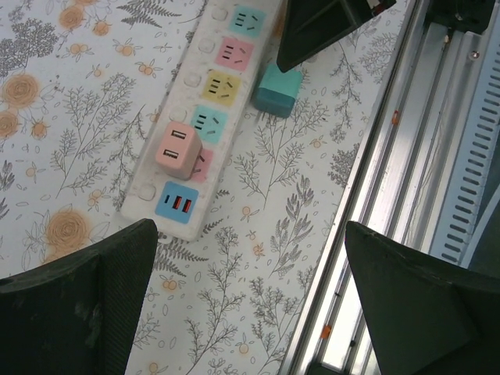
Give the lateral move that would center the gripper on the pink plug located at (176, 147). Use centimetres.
Should be 6.1cm left.
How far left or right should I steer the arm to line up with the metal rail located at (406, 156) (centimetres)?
I'd say 17.4cm right.
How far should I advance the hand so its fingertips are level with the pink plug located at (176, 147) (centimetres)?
10.9cm along the approach axis.
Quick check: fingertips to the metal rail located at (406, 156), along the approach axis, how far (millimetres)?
165mm ahead.
